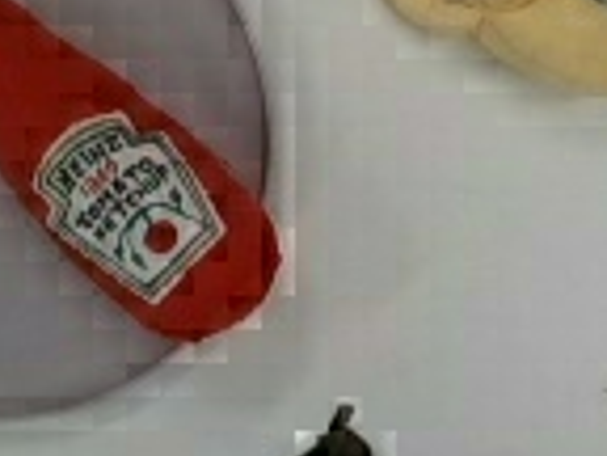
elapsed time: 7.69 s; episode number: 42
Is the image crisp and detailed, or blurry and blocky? Blurry and blocky
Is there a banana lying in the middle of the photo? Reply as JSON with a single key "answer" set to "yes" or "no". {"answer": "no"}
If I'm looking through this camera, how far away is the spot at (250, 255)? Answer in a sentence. Along the camera's viewing axis, the spot at (250, 255) is 50.1 cm out.
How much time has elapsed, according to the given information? 7.69 s
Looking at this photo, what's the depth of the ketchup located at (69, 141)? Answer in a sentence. The ketchup located at (69, 141) appears at a camera distance of 50.1 cm.
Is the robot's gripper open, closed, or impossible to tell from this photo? Impossible to tell
